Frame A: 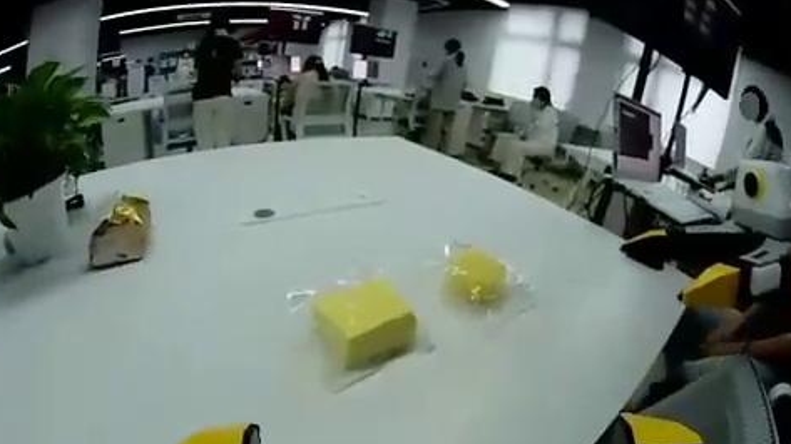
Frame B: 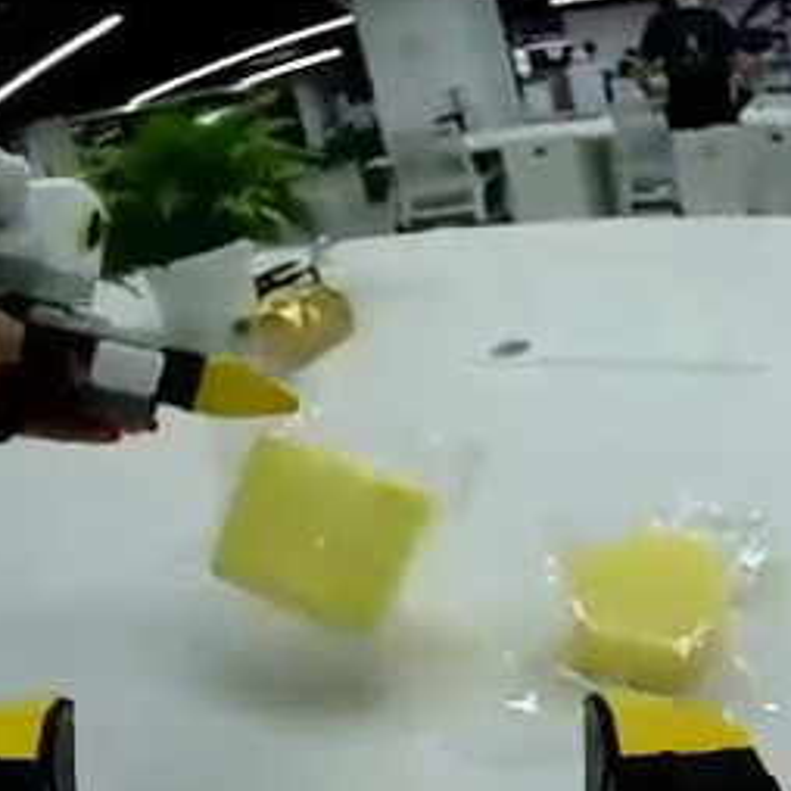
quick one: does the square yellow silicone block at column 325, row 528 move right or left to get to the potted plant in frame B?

left

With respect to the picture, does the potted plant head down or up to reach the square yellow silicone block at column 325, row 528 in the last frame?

down

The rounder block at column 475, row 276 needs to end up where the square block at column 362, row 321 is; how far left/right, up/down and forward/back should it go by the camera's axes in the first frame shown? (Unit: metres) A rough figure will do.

0.12 to the left, 0.04 down, 0.12 back

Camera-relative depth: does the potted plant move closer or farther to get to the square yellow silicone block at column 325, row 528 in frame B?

closer

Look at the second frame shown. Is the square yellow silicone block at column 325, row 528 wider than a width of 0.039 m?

Yes

